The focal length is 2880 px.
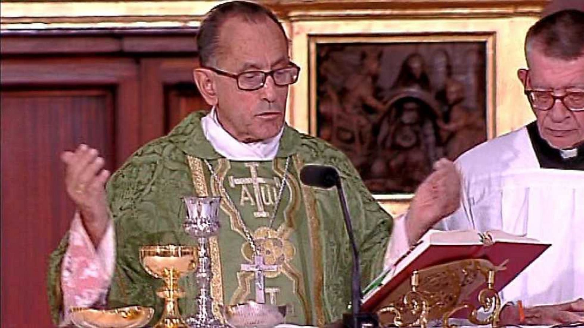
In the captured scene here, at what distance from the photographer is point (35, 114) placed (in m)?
13.9

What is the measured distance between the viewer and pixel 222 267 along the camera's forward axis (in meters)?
8.59

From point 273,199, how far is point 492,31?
4371 mm

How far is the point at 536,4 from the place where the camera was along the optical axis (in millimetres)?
13039

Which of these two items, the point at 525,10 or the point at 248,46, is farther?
the point at 525,10

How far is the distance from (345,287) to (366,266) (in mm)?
174

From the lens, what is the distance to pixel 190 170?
350 inches

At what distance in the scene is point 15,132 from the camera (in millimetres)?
13867

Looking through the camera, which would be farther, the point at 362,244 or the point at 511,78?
the point at 511,78

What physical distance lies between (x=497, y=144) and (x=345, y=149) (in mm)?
3636

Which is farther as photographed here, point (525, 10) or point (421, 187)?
point (525, 10)

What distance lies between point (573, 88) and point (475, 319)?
1.62m

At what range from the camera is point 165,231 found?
8539 mm

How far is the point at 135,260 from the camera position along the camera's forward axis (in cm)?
841

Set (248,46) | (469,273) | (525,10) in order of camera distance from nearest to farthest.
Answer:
(469,273)
(248,46)
(525,10)

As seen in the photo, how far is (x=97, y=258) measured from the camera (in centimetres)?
765

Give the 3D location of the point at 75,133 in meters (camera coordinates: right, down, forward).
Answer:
(-1.05, -0.15, 13.90)

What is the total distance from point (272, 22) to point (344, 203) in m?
2.02

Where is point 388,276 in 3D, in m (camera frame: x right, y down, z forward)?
(0.24, 0.27, 7.00)

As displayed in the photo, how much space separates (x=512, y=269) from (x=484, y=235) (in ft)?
1.02

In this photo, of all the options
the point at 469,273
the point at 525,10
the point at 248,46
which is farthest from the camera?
the point at 525,10

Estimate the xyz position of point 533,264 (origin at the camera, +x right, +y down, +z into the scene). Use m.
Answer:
(0.76, 0.32, 9.12)

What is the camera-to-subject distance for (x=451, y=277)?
7.10 meters
